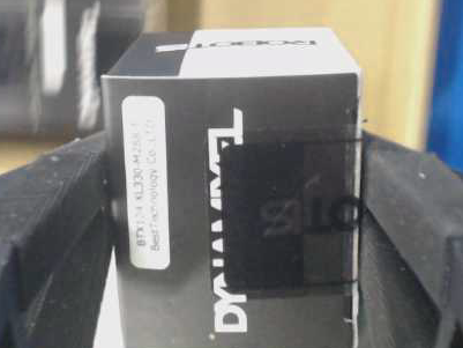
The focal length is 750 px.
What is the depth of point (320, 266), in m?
0.14
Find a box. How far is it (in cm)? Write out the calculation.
Location: (232, 126)
Edges: (112, 191), (358, 191)
Size in pixels = 358 - 112 = 246 px
Actual size ≈ 4.4 cm
Distance = focal length · actual size / size in pixels = 750 · 4.4 / 246 = 13.4 cm
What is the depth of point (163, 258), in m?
0.14
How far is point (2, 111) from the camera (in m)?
0.33
